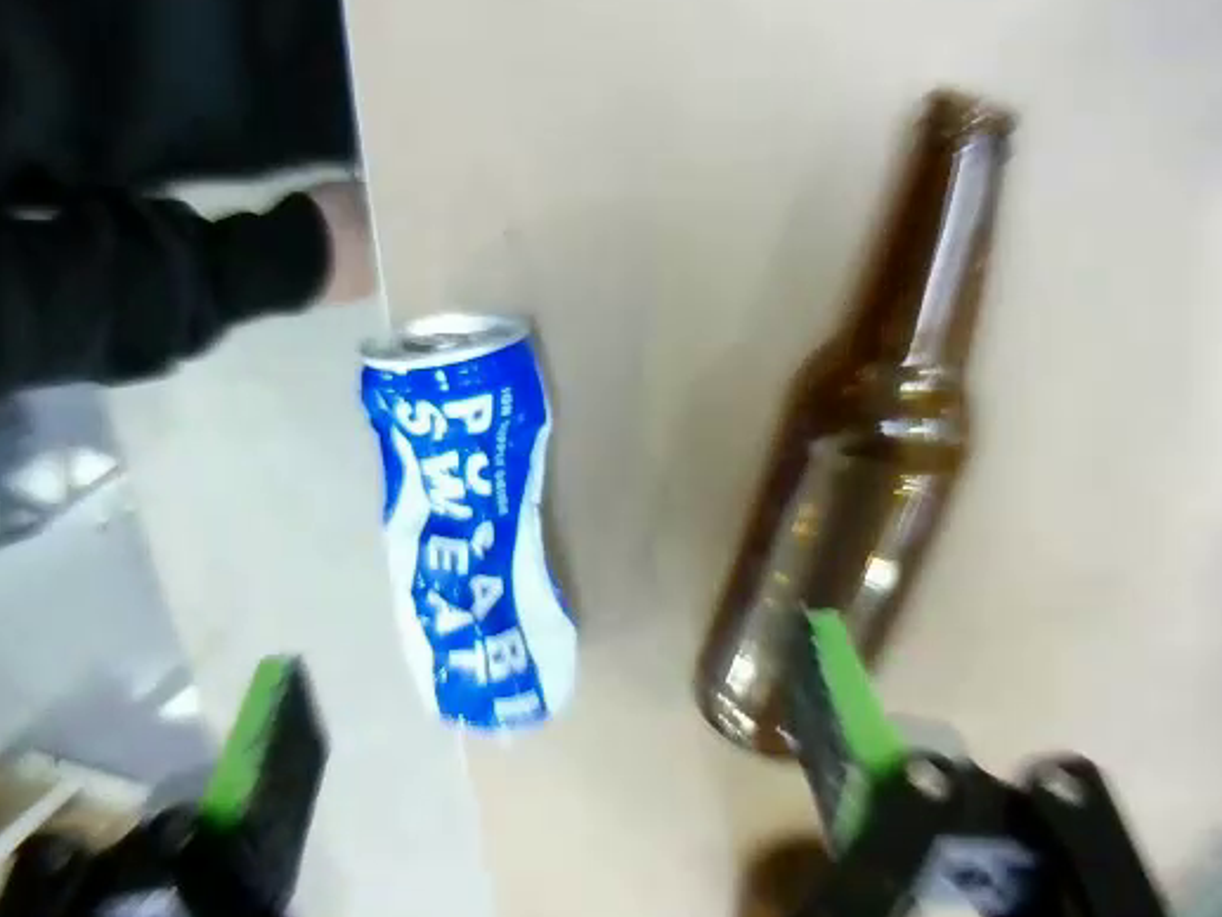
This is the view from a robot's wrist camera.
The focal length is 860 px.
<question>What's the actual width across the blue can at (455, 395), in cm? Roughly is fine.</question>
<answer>That'd be about 5 centimeters.</answer>
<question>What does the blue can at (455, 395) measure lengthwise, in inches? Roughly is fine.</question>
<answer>It measures roughly 5 inches.</answer>
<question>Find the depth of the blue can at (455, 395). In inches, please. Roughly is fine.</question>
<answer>Depth: 9 inches.</answer>
